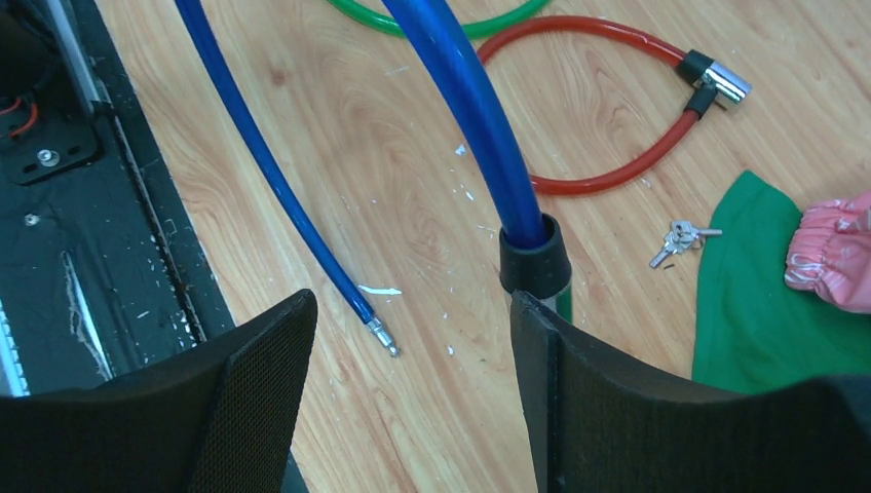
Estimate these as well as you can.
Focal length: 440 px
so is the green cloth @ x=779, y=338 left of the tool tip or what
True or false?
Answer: false
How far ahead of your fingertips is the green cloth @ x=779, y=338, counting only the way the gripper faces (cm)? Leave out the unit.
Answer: 8.2
